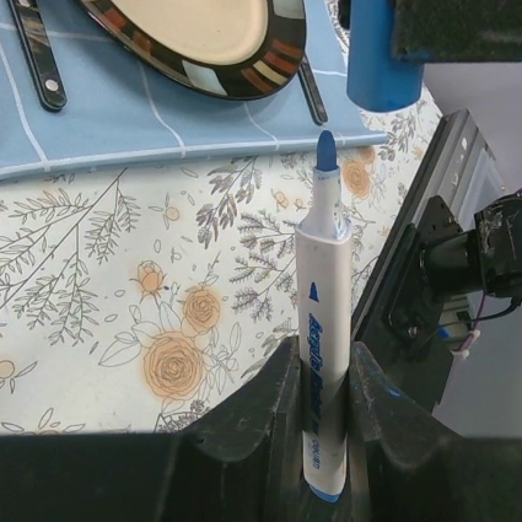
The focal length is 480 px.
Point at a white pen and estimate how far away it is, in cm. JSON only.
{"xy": [323, 237], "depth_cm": 9.9}
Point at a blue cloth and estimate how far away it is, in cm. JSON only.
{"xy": [127, 116], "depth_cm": 29.5}
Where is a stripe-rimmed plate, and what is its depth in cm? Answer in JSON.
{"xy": [229, 44], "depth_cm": 35.9}
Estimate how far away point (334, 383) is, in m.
0.118
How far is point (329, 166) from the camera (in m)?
0.091
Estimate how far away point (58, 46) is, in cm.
27.3
